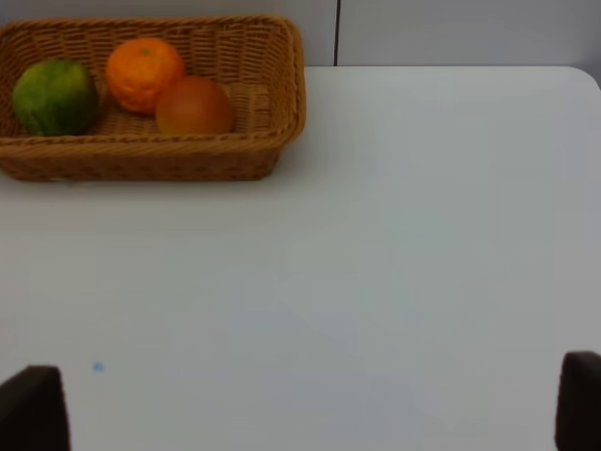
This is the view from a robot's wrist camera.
**Straight-line distance, the point at (x=98, y=223) to the tan basket seen at (x=272, y=137)?
[a] 16 centimeters
[b] 10 centimeters**
a

**What depth does the camera see the point at (x=475, y=214) at?
[a] 72 centimeters
[b] 51 centimeters**
b

**How far from the camera would you say the tan basket seen at (x=272, y=137) is?
[a] 48 centimeters
[b] 80 centimeters**
a

